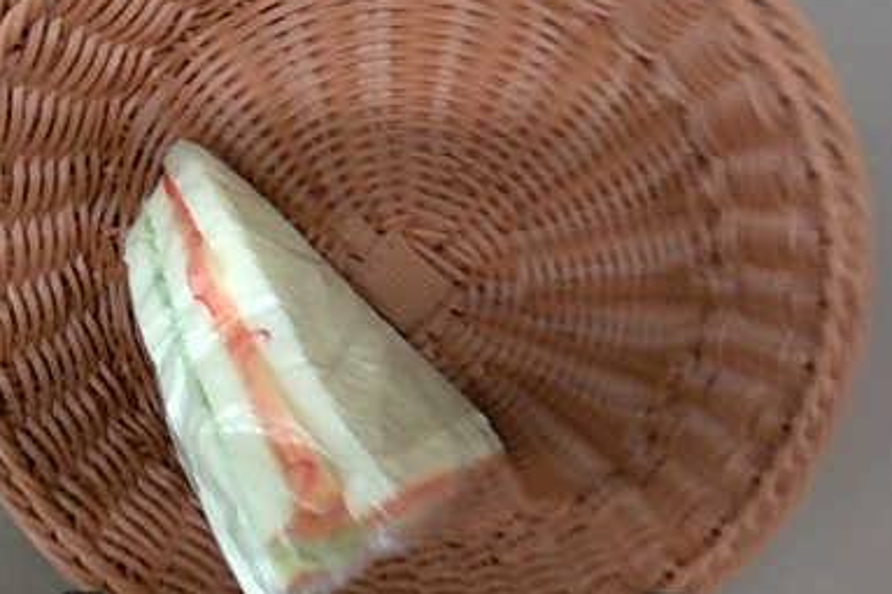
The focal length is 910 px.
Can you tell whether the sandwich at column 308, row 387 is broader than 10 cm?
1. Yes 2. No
2
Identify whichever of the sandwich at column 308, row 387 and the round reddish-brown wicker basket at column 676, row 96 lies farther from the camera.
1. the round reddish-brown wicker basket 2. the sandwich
1
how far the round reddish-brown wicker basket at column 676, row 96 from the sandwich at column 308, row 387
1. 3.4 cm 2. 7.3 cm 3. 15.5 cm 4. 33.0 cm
3
